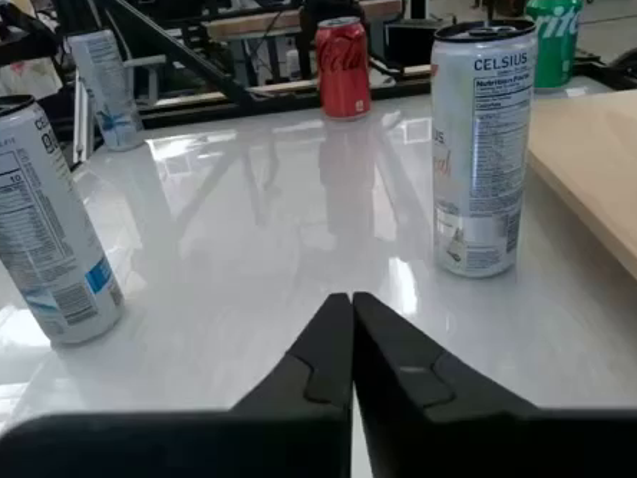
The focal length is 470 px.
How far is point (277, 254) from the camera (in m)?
0.378
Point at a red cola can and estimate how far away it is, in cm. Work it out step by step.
Pixel: (339, 39)
Opposite edges: (339, 17), (347, 118)
Size in the image = sqrt((347 - 339)**2 + (118 - 17)**2) = 101 px
Physical size ~ 12.7 cm
Distance = focal length * physical size / size in the image = 470 * 12.7 / 101 = 59.1 cm
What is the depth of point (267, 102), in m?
0.713
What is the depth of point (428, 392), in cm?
6.3
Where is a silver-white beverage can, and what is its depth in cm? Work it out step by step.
Pixel: (93, 48)
Opposite edges: (90, 33), (124, 149)
Size in the image = sqrt((124 - 90)**2 + (149 - 33)**2) = 121 px
Physical size ~ 15.2 cm
Distance = focal length * physical size / size in the image = 470 * 15.2 / 121 = 59.0 cm
